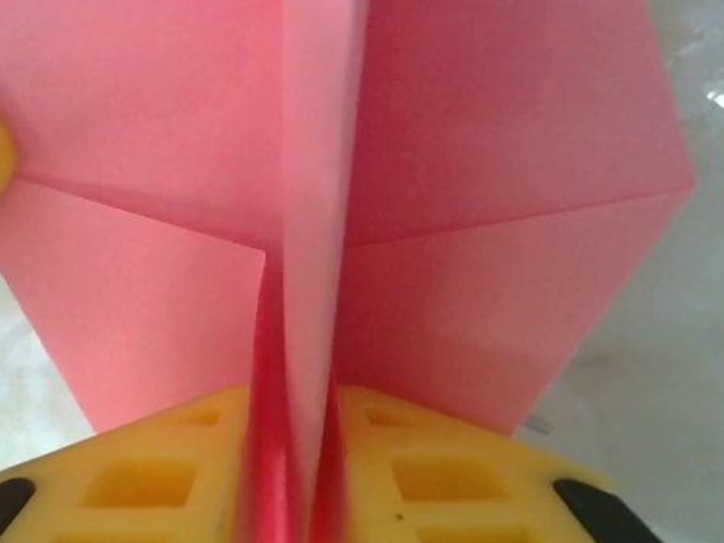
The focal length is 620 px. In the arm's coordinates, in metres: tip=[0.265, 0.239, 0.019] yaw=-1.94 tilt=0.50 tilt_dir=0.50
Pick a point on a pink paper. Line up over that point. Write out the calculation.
Pink paper: at (153, 51)
Spot straight below the gripper: (296, 414)
Gap right in the image ≈ -0.030 m
Gap up in the image ≈ 0.056 m
Image right, in the arm's axes = (cos(yaw), sin(yaw)) = (cos(-1.94), sin(-1.94)) = (-0.361, -0.933)
Image up, in the arm's axes = (-sin(yaw), cos(yaw)) = (0.933, -0.361)
Move = gap right * image right + gap up * image up = -0.030 * (-0.361, -0.933) + 0.056 * (0.933, -0.361) = (0.063, 0.008) m
Target = tip + move = (0.265, 0.239) + (0.063, 0.008) = (0.328, 0.247) m
Length of the move = sqrt(0.063^2 + 0.008^2) = 0.064 m
Already lined up (within 0.02 m)? 0.064 >= 0.02, so no
